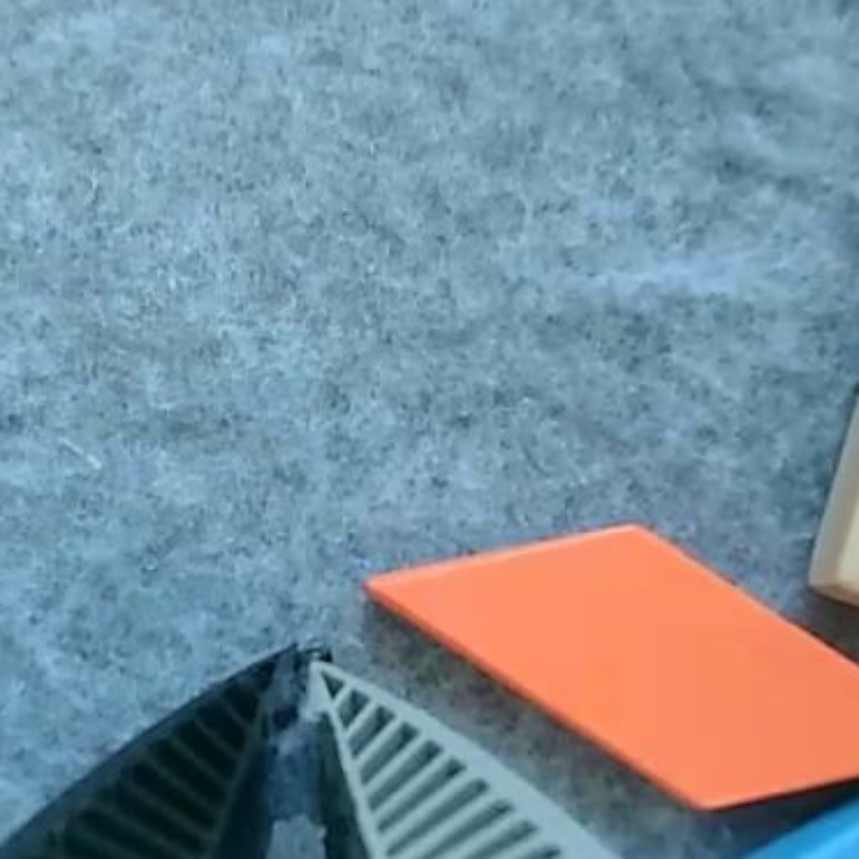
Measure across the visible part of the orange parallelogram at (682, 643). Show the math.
Physical span ≈ 2.5 cm
Endpoints: (611, 754), (724, 579)
Span in the image = √((724 - 611)² + (754 - 579)²) = 208 px
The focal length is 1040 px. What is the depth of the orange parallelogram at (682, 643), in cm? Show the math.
Distance from the camera = focal length × physical span / span in the image = 1040 × 2.5 / 208 = 12.5 cm
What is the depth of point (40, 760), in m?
0.130
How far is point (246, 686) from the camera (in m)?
0.117
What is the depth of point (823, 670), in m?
0.124
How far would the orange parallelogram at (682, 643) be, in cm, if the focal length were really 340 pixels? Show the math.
Distance from the camera = focal length × physical span / span in the image = 340 × 2.5 / 208 = 4.1 cm
